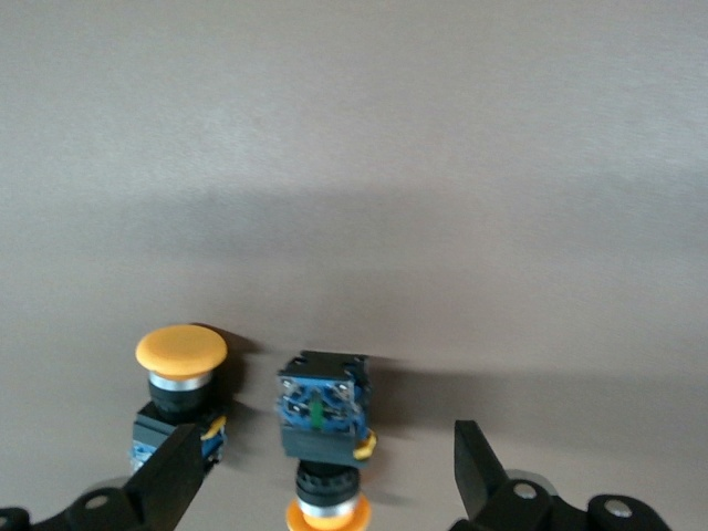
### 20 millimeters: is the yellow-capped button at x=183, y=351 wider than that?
yes

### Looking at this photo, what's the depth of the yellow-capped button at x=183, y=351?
19.4 centimeters

